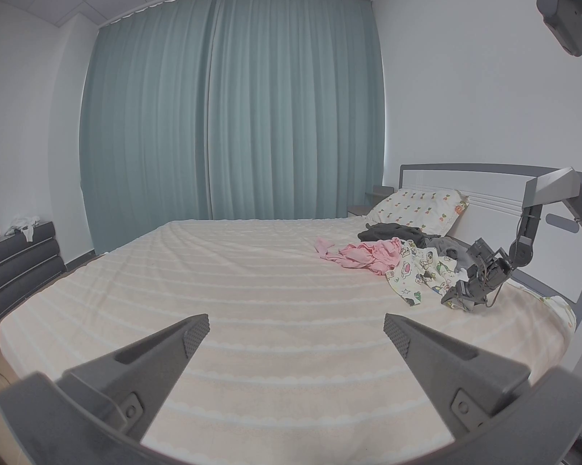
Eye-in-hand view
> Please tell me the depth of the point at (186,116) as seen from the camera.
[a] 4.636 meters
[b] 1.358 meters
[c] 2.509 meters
b
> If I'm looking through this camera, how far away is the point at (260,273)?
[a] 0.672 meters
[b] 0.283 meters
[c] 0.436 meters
a
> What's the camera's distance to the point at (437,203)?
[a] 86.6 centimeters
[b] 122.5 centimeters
a
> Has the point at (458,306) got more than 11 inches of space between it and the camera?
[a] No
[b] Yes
b
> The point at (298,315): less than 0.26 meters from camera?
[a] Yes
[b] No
b
